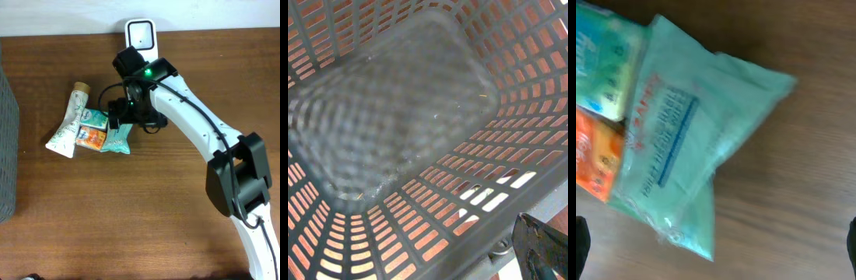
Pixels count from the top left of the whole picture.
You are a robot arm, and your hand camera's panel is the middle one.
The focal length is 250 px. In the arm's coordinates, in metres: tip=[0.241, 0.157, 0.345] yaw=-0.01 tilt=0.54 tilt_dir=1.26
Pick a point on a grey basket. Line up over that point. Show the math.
Grey basket: at (390, 117)
Going straight down, the gripper lands at: (354, 171)
Offset right in the image ≈ 0.060 m
Offset up in the image ≈ 0.094 m
Image right, in the arm's axes = (cos(yaw), sin(yaw)) = (cos(-0.01), sin(-0.01)) = (1.000, -0.010)
Image up, in the arm's axes = (-sin(yaw), cos(yaw)) = (0.010, 1.000)
Move = offset right · image right + offset up · image up = 0.060 · (1.000, -0.010) + 0.094 · (0.010, 1.000) = (0.061, 0.093) m
Goal = tip + move = (0.241, 0.157) + (0.061, 0.093) = (0.302, 0.250) m
Distance to move = √(0.061² + 0.093²) = 0.111 m
Lined up already (within 0.02 m)? 0.111 ≥ 0.02, so no
